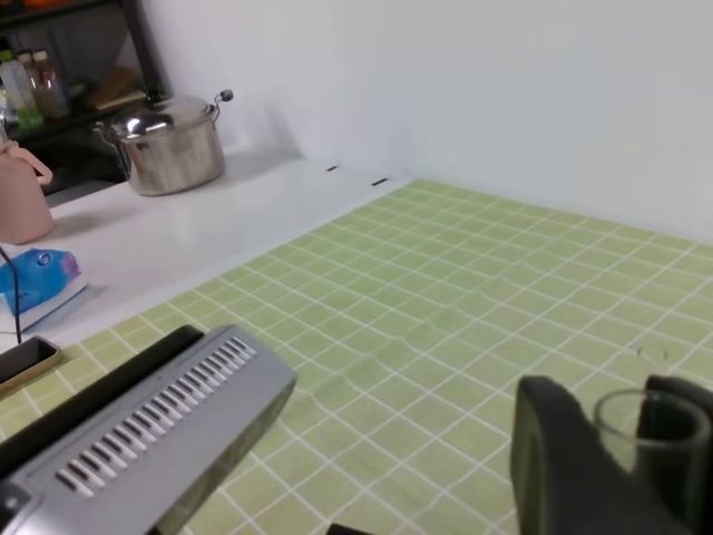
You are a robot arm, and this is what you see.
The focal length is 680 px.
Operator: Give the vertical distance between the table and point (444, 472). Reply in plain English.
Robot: Its height is 0.000 metres.
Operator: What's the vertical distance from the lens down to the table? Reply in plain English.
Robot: It's 0.371 metres up.
